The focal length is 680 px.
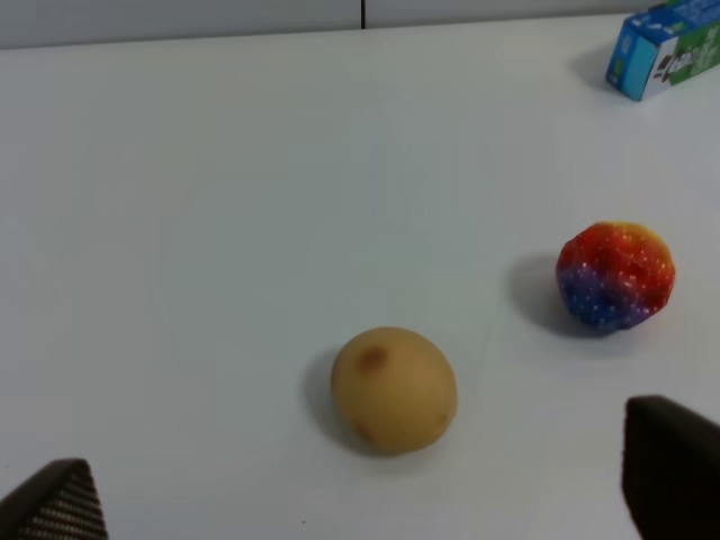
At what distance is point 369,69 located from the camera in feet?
2.124

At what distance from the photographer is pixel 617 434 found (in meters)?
0.408

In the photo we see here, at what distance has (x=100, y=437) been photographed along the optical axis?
0.407 metres

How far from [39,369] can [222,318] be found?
0.116 meters

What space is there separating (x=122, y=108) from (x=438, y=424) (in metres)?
0.412

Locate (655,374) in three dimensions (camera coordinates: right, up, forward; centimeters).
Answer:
(18.7, -6.8, 43.4)

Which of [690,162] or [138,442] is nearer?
[138,442]

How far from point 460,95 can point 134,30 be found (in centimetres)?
32.4

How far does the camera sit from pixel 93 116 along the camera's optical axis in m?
0.603

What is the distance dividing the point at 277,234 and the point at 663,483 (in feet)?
1.397

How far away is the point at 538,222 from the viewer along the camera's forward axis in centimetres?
51.9

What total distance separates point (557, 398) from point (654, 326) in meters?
0.091

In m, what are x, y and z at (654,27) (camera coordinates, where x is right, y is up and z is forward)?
(0.250, 0.201, 0.583)

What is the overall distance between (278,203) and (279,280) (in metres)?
0.078

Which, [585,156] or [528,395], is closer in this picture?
[528,395]

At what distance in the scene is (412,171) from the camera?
1.822 feet

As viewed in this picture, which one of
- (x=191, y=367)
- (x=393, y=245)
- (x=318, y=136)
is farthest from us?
(x=318, y=136)

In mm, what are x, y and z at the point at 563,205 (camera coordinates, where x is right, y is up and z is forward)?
(158, 47, 531)

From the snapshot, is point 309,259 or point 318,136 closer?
point 309,259

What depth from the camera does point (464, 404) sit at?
1.378 ft

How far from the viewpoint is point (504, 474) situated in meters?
0.392

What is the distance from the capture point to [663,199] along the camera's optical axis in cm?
53.4

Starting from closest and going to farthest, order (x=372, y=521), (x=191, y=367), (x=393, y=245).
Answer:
(x=372, y=521)
(x=191, y=367)
(x=393, y=245)
